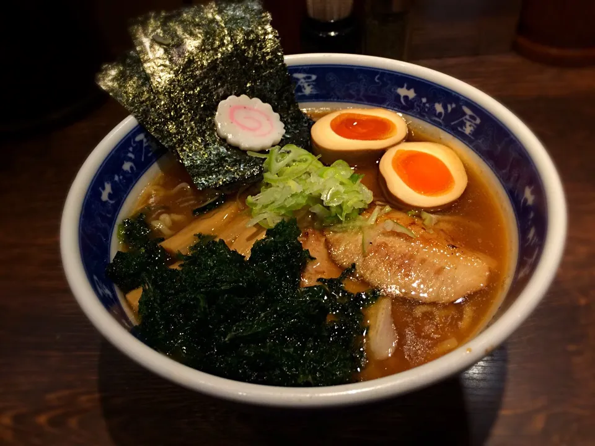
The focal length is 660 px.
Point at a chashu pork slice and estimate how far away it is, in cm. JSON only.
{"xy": [411, 261], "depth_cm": 28.0}
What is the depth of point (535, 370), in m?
0.285
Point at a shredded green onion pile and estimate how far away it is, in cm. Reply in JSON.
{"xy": [307, 189], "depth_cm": 29.6}
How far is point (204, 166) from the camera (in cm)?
31.7
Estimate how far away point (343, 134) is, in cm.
32.4
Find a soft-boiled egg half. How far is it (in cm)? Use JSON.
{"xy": [356, 134], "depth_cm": 32.4}
